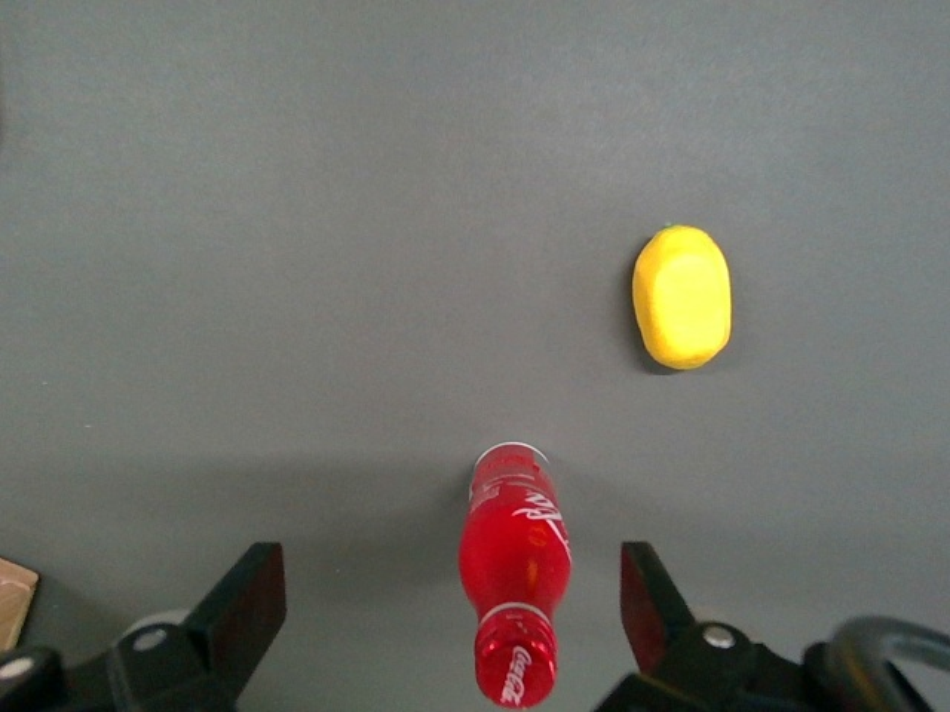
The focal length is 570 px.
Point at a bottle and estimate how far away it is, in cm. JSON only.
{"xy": [512, 552], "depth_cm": 23.2}
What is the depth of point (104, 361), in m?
0.36
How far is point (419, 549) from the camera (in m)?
0.38
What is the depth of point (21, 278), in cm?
35.9
